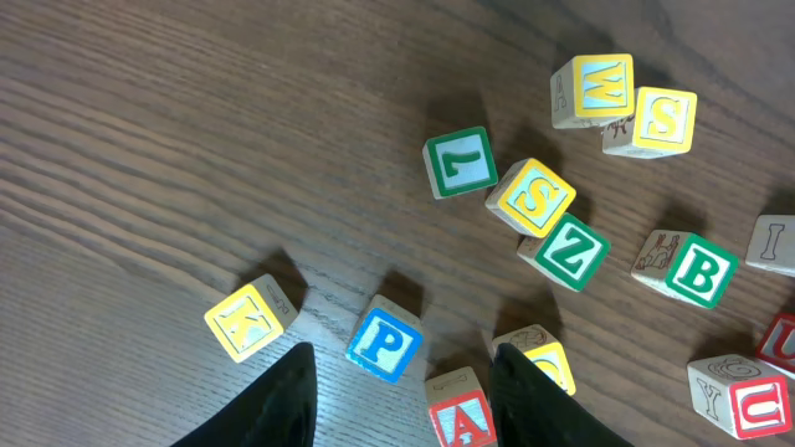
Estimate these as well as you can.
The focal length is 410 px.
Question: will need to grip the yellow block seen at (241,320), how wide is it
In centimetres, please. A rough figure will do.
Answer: 3 cm

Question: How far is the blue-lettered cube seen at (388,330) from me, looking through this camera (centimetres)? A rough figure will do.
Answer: 20 cm

